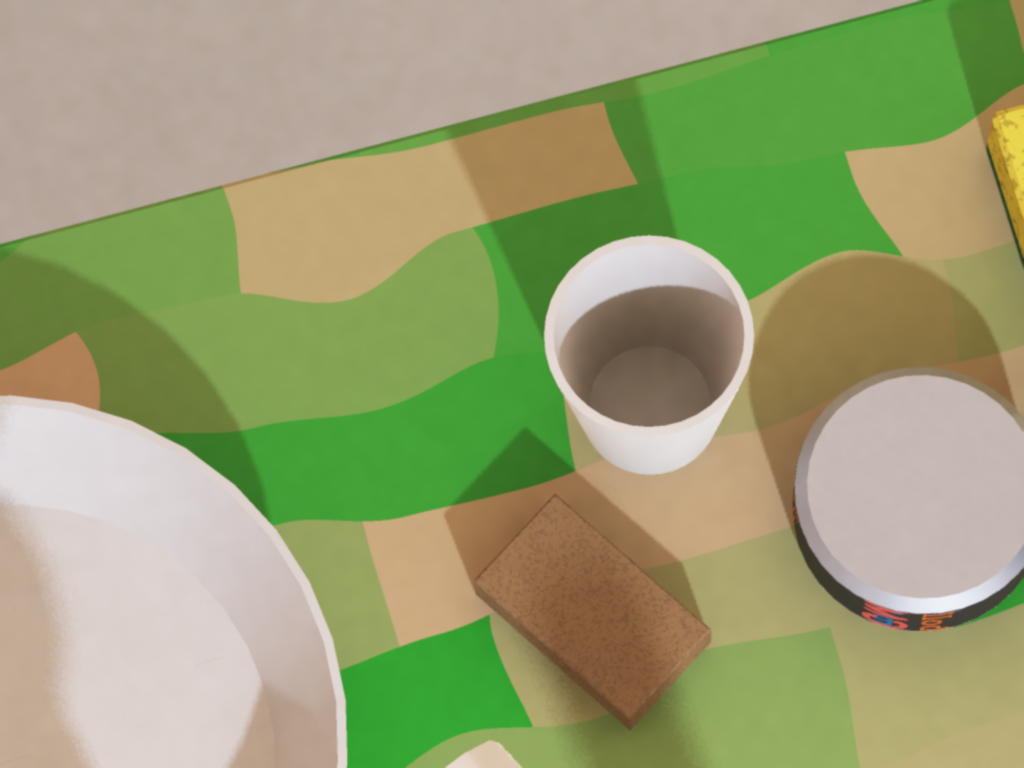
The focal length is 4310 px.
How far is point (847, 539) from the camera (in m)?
1.429
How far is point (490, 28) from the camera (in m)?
2.323
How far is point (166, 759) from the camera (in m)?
1.448
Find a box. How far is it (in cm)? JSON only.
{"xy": [592, 611], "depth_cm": 144.1}
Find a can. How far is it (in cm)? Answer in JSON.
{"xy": [914, 499], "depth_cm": 143.2}
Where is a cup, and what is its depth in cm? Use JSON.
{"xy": [649, 349], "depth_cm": 148.2}
